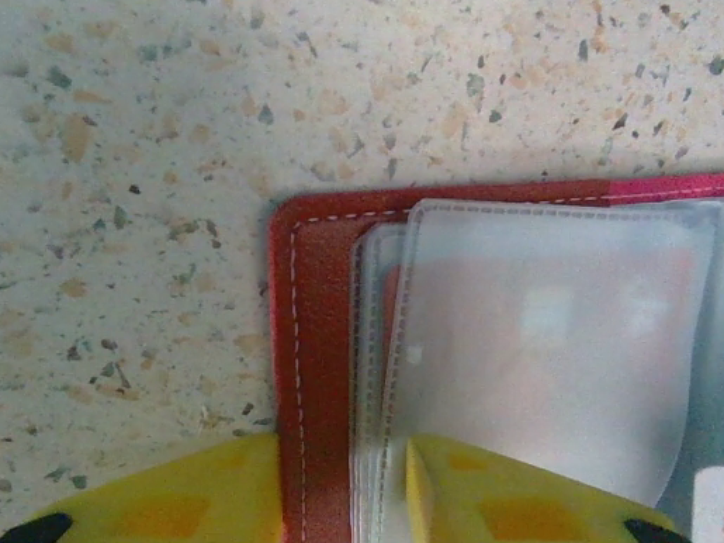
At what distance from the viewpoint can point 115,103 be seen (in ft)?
0.220

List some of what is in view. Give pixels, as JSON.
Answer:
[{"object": "clear sleeves", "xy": [548, 329]}]

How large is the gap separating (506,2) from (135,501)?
8.7 cm

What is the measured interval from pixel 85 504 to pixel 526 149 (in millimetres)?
82

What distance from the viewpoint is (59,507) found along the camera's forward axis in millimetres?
64

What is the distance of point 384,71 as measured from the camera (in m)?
0.079

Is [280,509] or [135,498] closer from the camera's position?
[135,498]

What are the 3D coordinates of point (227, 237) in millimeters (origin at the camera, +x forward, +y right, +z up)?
(78, -19, 5)

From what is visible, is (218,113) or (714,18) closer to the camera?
(218,113)

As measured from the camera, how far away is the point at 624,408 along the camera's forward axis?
0.341 ft

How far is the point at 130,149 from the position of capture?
69mm

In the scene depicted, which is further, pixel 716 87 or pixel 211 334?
pixel 716 87

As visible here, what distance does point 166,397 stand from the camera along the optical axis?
0.082 metres

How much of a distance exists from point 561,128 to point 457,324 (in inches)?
1.49

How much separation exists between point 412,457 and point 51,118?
7.1cm

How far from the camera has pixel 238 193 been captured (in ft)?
0.251

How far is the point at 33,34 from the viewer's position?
6.1 cm

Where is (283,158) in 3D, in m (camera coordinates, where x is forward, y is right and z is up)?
(0.077, -0.011, 0.016)
